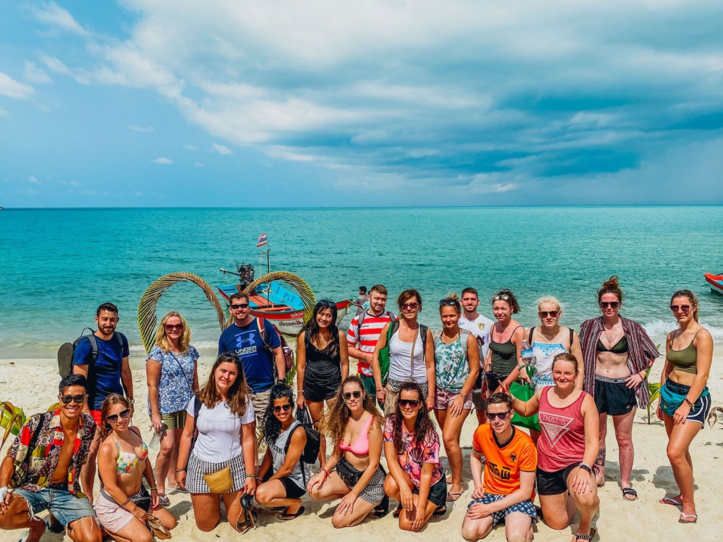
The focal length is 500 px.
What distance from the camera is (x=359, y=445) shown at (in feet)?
15.4

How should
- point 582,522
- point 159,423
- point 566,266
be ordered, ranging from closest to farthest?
point 582,522, point 159,423, point 566,266

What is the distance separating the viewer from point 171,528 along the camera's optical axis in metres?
4.60

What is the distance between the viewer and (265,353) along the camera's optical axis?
17.7 ft

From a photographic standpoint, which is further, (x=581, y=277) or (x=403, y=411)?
(x=581, y=277)

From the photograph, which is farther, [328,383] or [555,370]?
[328,383]

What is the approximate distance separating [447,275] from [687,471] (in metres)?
34.0

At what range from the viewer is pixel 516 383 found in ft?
16.8

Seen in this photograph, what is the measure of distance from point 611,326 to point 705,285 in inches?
1191

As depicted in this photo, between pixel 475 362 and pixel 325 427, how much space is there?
5.34 feet

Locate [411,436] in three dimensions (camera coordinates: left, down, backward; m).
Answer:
(-0.45, 1.50, -4.58)

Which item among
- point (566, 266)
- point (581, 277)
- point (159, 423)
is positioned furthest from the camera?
point (566, 266)

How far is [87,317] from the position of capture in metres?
20.7

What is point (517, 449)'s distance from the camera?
435 cm

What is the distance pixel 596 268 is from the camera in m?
41.0

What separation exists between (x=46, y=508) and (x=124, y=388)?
1.28m

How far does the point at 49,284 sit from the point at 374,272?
74.1 feet

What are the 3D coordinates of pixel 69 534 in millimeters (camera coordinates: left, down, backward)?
(2520, 2269, -4340)

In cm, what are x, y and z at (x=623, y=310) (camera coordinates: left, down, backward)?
(-1137, 173, -2186)

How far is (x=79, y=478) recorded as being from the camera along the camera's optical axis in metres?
4.57

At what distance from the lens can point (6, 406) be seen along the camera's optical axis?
511 cm

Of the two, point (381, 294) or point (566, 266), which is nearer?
point (381, 294)

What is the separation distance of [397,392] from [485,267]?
39375mm
